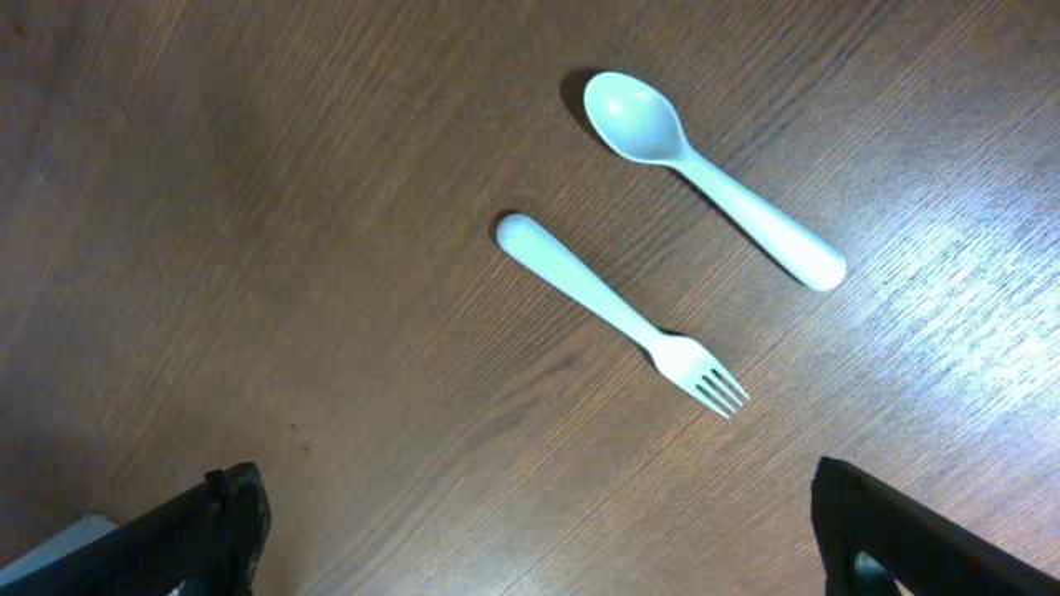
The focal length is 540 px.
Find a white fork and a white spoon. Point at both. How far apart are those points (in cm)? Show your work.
White fork: pixel (683, 358), depth ≈ 29.2 cm
White spoon: pixel (631, 110), depth ≈ 25.7 cm
Difference across the image ≈ 12.8 cm
Depth difference = 29.2 - 25.7 = 3.5 cm
Total distance = √(difference across the image² + depth difference²) = √(12.8² + 3.5²) = 13.3 cm
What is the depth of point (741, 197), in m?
0.26
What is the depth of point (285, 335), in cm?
31.7
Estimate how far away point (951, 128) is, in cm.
25.3
